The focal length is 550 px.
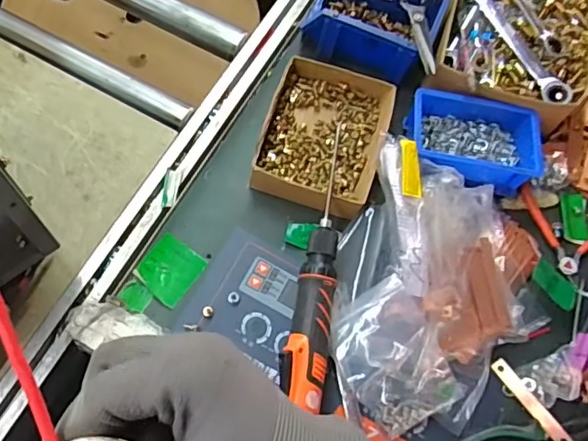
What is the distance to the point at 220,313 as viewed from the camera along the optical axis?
0.583m

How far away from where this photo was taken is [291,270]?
614 mm

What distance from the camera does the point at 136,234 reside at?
63.0 centimetres

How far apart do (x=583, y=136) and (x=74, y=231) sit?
2.083 feet

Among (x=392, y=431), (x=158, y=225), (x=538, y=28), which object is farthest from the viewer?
(x=538, y=28)

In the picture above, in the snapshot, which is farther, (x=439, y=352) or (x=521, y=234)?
(x=521, y=234)

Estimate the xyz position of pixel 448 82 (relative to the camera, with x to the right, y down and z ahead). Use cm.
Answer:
(17.9, -16.2, 67.6)

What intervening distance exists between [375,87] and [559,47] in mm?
226

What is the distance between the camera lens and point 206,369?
21.3 centimetres

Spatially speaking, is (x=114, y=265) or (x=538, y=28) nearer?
(x=114, y=265)

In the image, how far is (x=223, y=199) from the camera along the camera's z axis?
2.094 ft

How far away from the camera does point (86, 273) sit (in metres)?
0.605

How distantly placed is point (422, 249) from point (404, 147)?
0.109 m

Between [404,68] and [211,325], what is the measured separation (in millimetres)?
392

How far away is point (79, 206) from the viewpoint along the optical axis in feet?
2.081

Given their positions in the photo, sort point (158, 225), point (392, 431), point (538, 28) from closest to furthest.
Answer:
point (392, 431) → point (158, 225) → point (538, 28)

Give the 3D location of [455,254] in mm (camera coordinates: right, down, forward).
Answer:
(170, 36, 605)

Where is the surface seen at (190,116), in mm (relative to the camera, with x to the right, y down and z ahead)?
(-136, -135, 707)

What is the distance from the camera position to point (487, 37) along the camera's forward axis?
0.737 m

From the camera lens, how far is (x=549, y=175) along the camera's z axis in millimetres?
703

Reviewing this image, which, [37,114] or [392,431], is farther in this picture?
[37,114]

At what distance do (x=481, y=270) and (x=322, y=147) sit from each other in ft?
0.742

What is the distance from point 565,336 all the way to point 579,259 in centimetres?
9.8
